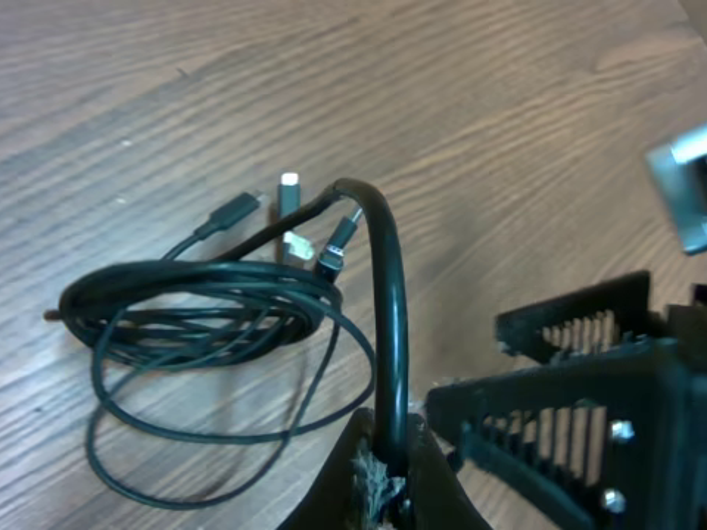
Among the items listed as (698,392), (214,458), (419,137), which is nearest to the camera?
(698,392)

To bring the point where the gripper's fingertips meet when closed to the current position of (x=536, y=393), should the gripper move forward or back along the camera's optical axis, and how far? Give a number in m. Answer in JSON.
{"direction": "forward", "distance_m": 0.044}

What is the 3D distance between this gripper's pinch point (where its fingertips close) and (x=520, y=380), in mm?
64

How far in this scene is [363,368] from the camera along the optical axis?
0.300 metres

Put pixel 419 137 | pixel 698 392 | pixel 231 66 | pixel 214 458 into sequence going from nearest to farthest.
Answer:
pixel 698 392 → pixel 214 458 → pixel 231 66 → pixel 419 137

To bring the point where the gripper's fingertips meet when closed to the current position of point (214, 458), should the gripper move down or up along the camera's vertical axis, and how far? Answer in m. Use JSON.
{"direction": "down", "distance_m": 0.068}

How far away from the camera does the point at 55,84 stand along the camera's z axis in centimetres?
28.0

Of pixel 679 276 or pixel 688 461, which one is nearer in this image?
pixel 688 461

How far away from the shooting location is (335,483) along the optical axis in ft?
0.211

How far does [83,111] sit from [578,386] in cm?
28.9

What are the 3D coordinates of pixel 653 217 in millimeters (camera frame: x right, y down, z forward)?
(301, -48, 454)

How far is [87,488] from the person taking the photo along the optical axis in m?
0.235

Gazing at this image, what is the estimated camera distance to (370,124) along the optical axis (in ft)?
1.159

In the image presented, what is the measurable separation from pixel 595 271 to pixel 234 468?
0.327 metres

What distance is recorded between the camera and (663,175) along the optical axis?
0.147 meters

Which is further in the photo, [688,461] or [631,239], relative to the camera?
[631,239]

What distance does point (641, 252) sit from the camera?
43.3 centimetres

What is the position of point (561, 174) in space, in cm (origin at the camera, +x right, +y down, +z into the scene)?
(18.9, -8.2, 41.9)

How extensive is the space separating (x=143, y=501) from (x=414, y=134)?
291 mm

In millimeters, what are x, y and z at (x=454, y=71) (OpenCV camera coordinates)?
(87, -166, 402)

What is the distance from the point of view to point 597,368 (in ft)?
0.413

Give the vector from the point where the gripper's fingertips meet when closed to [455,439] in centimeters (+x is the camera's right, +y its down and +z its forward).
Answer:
(2.7, 2.6, 6.5)

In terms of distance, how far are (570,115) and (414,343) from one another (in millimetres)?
291

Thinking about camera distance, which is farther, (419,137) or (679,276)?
(679,276)

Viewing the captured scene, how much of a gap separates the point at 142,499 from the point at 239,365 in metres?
0.077

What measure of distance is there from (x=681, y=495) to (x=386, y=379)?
90 millimetres

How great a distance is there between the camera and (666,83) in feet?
1.748
